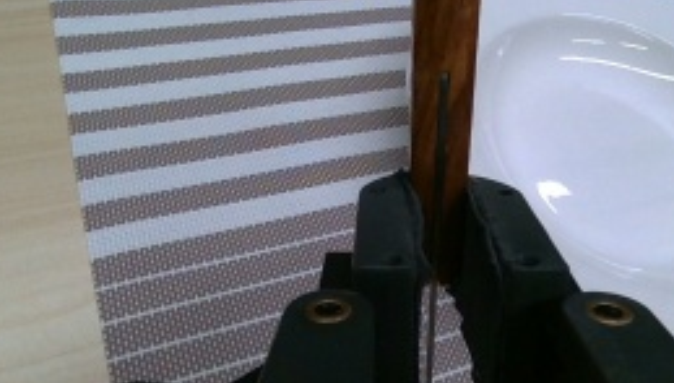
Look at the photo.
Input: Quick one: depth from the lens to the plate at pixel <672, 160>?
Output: Depth: 25.8 cm.
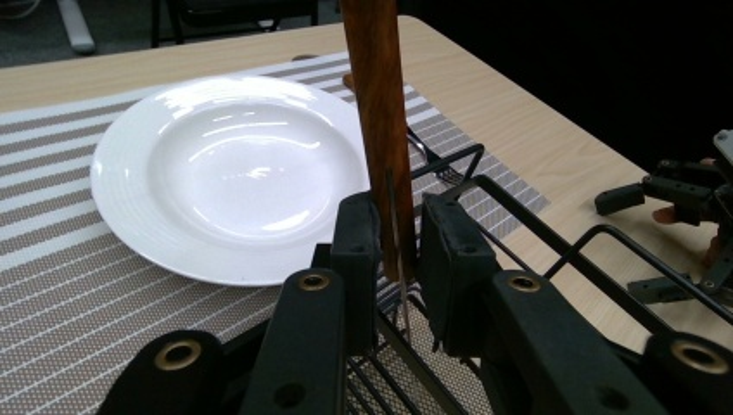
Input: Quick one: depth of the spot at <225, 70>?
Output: Depth: 39.4 cm.
